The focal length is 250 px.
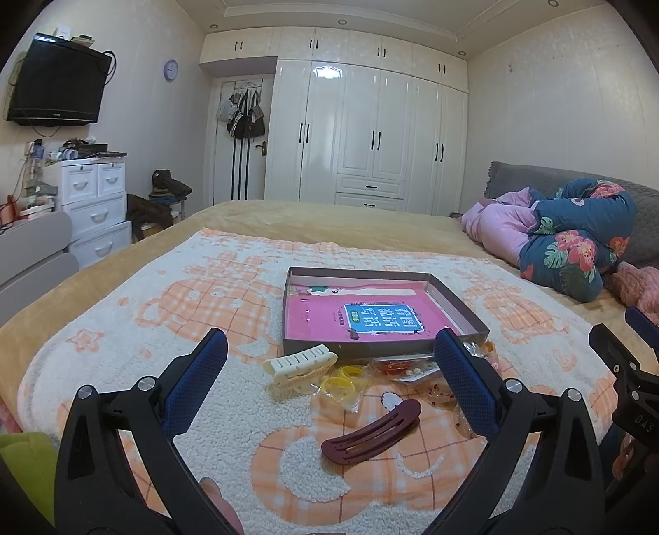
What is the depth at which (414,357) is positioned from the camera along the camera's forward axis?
0.891 feet

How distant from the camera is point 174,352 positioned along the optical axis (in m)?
0.262

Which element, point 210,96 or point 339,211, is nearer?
point 339,211

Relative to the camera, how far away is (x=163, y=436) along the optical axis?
0.042 m

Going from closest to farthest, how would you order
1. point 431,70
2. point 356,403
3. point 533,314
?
point 356,403, point 533,314, point 431,70

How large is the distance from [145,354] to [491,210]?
49.11 inches

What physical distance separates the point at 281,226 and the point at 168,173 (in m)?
1.940

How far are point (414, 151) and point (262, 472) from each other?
305.2 centimetres

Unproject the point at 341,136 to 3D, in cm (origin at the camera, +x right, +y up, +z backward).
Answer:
(13.2, 137.9, -254.8)

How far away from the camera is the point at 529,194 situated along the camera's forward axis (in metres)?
1.315

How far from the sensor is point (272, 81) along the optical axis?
2650 millimetres

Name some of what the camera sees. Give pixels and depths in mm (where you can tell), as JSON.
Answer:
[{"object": "bed", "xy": [330, 222]}, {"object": "white wardrobe", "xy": [371, 132], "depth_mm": 2539}, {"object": "bagged trinkets", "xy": [406, 366], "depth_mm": 274}, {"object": "rolled quilt", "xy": [577, 231]}, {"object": "wall television", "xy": [58, 82]}, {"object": "box", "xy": [387, 350], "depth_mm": 297}]

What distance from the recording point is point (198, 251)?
60.4 cm

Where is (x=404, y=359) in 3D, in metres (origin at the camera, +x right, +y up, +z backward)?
(0.087, -0.112, -0.271)

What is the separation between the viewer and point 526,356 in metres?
0.295

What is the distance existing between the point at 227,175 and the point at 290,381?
3.423 m

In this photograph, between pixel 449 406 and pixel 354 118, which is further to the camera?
pixel 354 118

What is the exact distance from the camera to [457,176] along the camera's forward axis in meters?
2.724
